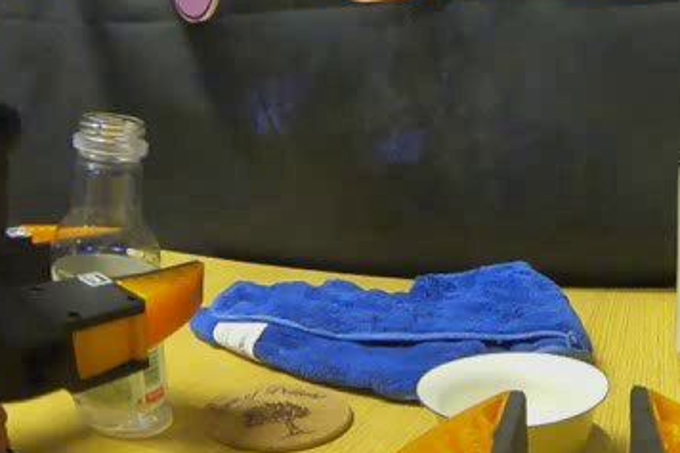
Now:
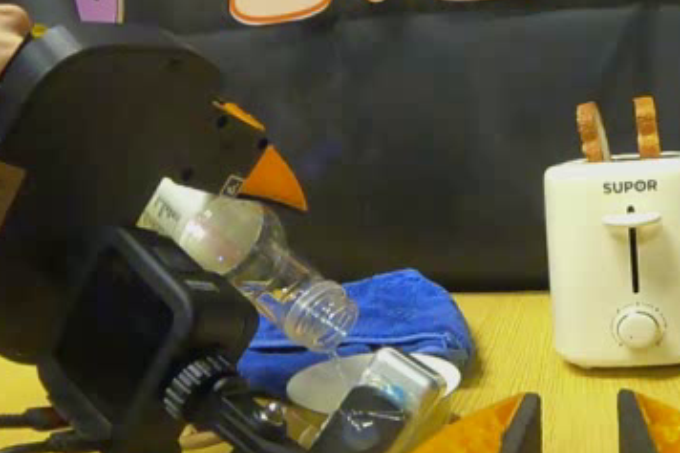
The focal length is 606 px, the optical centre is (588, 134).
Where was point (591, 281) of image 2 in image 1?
out of view
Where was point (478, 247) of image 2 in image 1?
[589, 241]
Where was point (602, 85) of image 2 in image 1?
out of view
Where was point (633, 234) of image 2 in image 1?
out of view
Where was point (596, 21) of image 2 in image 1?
out of view
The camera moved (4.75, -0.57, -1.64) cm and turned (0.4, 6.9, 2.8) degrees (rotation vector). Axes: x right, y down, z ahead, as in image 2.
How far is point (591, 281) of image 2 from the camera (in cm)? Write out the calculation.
In image 1: out of view, so can't triangulate
Estimated depth ~ 40.6 cm
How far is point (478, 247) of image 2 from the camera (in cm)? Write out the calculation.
In image 1: (589, 241)
Lens distortion: too large to triangulate
Estimated depth ~ 65.7 cm
